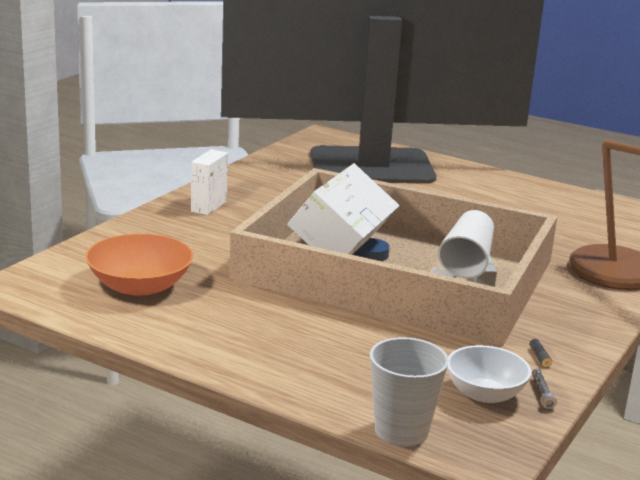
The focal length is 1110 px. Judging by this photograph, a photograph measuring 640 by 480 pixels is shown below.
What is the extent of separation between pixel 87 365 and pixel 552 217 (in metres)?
1.509

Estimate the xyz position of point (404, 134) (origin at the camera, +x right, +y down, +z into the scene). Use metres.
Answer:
(0.354, -0.441, 4.652)

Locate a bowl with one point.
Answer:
(488,373)

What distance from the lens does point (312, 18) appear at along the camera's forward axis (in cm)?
193.0

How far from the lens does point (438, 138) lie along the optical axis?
4.629 metres

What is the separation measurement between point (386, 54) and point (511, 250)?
0.445 metres

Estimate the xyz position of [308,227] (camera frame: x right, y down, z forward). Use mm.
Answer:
(-16, -18, 1566)

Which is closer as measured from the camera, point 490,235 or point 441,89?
point 490,235

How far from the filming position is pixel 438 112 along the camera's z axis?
201.8cm

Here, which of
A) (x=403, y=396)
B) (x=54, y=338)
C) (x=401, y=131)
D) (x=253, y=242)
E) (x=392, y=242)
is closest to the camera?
(x=403, y=396)

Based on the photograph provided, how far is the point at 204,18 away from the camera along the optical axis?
9.274ft

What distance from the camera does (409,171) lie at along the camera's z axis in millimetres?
2012

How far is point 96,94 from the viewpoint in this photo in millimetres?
2823

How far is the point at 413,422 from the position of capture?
1212 millimetres

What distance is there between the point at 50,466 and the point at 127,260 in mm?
989

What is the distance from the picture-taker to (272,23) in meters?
1.928

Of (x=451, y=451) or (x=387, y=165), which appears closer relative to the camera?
(x=451, y=451)

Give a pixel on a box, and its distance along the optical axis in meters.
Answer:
(343,212), 1.554 meters

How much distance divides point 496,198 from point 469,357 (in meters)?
0.623
